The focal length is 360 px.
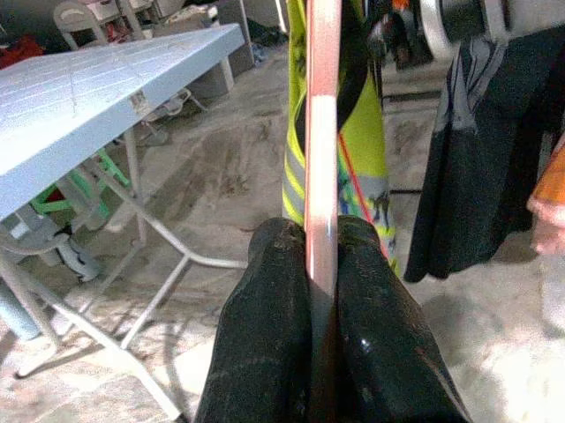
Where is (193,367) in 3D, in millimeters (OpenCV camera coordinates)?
(-241, 410, 936)

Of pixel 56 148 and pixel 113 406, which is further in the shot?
pixel 113 406

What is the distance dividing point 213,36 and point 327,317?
0.775m

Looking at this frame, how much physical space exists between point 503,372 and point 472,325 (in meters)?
0.116

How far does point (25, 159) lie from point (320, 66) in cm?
43.6

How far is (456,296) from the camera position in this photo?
3.079 feet

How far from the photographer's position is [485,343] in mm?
840

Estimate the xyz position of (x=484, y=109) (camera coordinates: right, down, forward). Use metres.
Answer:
(0.333, -0.170, 0.601)

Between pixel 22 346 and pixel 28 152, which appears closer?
pixel 28 152

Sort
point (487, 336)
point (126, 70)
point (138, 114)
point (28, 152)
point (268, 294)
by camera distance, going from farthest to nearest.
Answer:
1. point (487, 336)
2. point (126, 70)
3. point (138, 114)
4. point (28, 152)
5. point (268, 294)

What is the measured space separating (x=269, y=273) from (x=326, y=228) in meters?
0.016

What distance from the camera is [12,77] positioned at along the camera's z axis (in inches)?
35.92

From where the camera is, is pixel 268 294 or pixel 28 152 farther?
pixel 28 152

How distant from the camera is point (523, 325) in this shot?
84.8 centimetres

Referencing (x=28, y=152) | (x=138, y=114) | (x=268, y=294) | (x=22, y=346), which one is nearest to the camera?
(x=268, y=294)

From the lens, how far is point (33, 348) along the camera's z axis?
42.65 inches

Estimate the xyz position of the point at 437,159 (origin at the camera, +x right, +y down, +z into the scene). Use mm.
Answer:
(292, -98, 690)

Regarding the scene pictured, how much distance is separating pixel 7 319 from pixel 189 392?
2.047 feet

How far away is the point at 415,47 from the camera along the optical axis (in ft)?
0.870

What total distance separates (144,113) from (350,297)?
1.840ft

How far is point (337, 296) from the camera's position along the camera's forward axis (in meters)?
0.070

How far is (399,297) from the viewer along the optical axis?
0.064 m

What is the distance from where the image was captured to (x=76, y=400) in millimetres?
929
